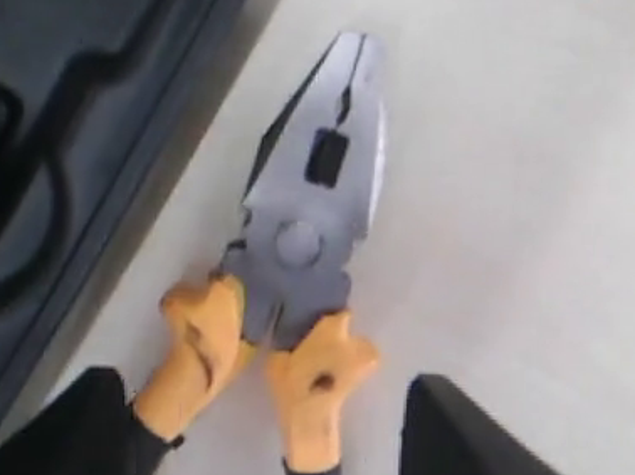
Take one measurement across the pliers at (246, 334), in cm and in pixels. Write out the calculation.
True size: about 4.4 cm
Opposite edges: (164, 316), (377, 363)
Size in the image = sqrt((377 - 164)^2 + (363 - 316)^2) = 218 px
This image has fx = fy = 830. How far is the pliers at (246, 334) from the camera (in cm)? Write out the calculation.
Distance from the camera = focal length * true size / size in the image = 830 * 4.4 / 218 = 16.8 cm
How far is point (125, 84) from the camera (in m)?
0.146
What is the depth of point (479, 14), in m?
0.173
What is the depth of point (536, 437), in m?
0.187
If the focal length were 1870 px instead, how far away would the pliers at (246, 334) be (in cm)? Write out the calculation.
Distance from the camera = focal length * true size / size in the image = 1870 * 4.4 / 218 = 37.7 cm
